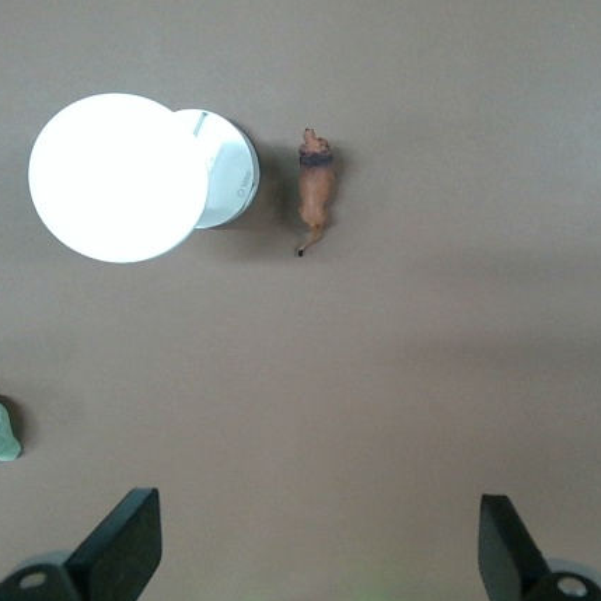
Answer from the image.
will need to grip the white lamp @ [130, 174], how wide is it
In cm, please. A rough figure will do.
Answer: 11
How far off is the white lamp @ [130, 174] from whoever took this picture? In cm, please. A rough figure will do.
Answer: 37
